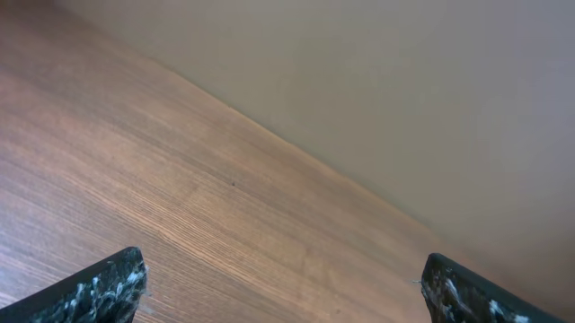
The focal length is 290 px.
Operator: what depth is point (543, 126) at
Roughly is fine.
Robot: ~56 cm.
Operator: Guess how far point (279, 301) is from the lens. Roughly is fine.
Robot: ~30 cm.
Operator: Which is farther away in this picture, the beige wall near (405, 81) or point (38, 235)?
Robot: The beige wall near (405, 81).
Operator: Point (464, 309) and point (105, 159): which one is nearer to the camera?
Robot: Point (464, 309).
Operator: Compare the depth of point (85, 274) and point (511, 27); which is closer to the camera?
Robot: Point (85, 274).
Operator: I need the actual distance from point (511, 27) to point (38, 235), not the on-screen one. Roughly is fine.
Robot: ~71 cm.
